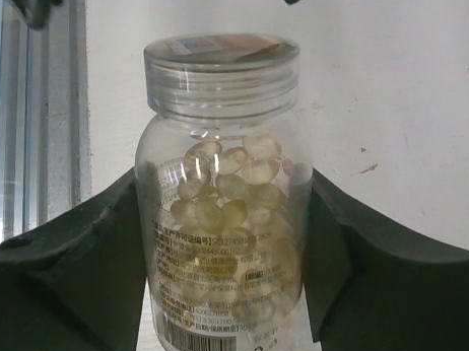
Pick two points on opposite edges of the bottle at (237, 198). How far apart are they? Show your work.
Actual size ~ 4.6 cm
Endpoints: (139, 198), (308, 198)
Size in pixels = 308 - 139 = 169 px
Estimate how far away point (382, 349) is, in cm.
7.0
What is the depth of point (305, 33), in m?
0.362
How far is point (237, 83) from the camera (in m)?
0.086
